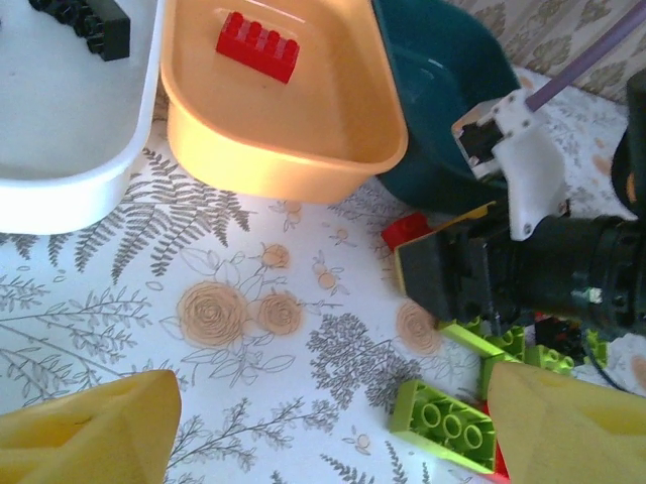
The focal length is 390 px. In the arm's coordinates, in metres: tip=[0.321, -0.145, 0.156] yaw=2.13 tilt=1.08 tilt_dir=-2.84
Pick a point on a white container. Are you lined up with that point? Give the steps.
White container: at (75, 110)
Spot straight below the gripper: (218, 442)
Gap right in the picture ≈ -0.119 m
Gap up in the picture ≈ 0.184 m
Picture right, in the arm's axes = (cos(yaw), sin(yaw)) = (cos(2.13), sin(2.13)) = (-0.531, 0.848)
Picture up, in the arm's axes = (-sin(yaw), cos(yaw)) = (-0.848, -0.531)
Move = gap right × picture right + gap up × picture up = -0.119 × (-0.531, 0.848) + 0.184 × (-0.848, -0.531) = (-0.093, -0.199) m
New position = tip + move = (0.321, -0.145) + (-0.093, -0.199) = (0.228, -0.344) m
Length of the move = √((-0.093)² + (-0.199)²) = 0.220 m
Lined up (within 0.02 m)? 0.220 ≥ 0.02, so no
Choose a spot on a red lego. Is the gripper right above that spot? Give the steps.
Red lego: at (258, 47)
Spot straight below the gripper: (218, 442)
Gap right in the picture ≈ -0.014 m (measured parallel to the ground, though from here the point appears right of the landing spot)
Gap up in the picture ≈ 0.288 m
Picture right, in the arm's axes = (cos(yaw), sin(yaw)) = (cos(2.13), sin(2.13)) = (-0.531, 0.848)
Picture up, in the arm's axes = (-sin(yaw), cos(yaw)) = (-0.848, -0.531)
Move = gap right × picture right + gap up × picture up = -0.014 × (-0.531, 0.848) + 0.288 × (-0.848, -0.531) = (-0.237, -0.165) m
New position = tip + move = (0.321, -0.145) + (-0.237, -0.165) = (0.084, -0.310) m
Length of the move = √((-0.237)² + (-0.165)²) = 0.289 m
Lined up (within 0.02 m)? 0.289 ≥ 0.02, so no
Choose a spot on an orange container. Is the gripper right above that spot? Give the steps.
Orange container: at (304, 140)
Spot straight below the gripper: (218, 442)
Gap right in the picture ≈ 0.036 m
Gap up in the picture ≈ 0.220 m
Picture right, in the arm's axes = (cos(yaw), sin(yaw)) = (cos(2.13), sin(2.13)) = (-0.531, 0.848)
Picture up, in the arm's axes = (-sin(yaw), cos(yaw)) = (-0.848, -0.531)
Move = gap right × picture right + gap up × picture up = 0.036 × (-0.531, 0.848) + 0.220 × (-0.848, -0.531) = (-0.206, -0.086) m
New position = tip + move = (0.321, -0.145) + (-0.206, -0.086) = (0.115, -0.231) m
Length of the move = √((-0.206)² + (-0.086)²) = 0.223 m
Lined up (within 0.02 m)? 0.223 ≥ 0.02, so no
